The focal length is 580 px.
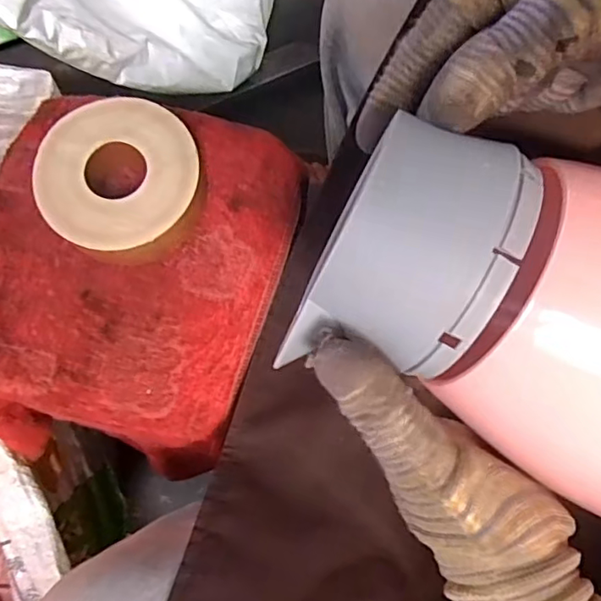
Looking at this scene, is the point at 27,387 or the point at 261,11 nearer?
the point at 27,387

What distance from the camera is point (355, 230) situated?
0.203 metres

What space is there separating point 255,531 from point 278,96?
593mm

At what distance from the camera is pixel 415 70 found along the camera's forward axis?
230 millimetres

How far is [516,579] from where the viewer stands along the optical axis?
0.667 feet

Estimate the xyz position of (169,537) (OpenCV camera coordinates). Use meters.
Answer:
(-0.066, 0.119, 0.291)

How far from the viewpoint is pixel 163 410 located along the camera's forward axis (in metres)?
0.343

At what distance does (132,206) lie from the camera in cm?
34.4

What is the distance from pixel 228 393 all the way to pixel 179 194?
0.403 ft

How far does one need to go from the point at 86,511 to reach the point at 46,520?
82 mm

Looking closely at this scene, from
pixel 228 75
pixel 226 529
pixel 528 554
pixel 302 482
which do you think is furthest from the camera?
pixel 228 75

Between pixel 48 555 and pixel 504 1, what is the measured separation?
432 mm

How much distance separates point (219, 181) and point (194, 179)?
3.2cm

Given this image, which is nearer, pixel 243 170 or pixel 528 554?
pixel 528 554

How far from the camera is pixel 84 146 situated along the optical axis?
0.351 m

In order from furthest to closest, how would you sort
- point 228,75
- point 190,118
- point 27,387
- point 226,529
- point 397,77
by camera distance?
point 228,75 → point 190,118 → point 27,387 → point 226,529 → point 397,77

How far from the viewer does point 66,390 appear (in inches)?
13.72

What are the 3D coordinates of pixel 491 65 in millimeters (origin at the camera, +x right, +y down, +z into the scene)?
(67, -82, 203)

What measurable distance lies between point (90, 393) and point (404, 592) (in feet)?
0.680

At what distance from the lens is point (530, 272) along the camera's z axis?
0.187m

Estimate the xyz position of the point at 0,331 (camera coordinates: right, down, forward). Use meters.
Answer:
(-0.186, 0.019, 0.359)

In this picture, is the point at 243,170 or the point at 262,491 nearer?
the point at 262,491

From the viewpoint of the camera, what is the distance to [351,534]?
281 mm
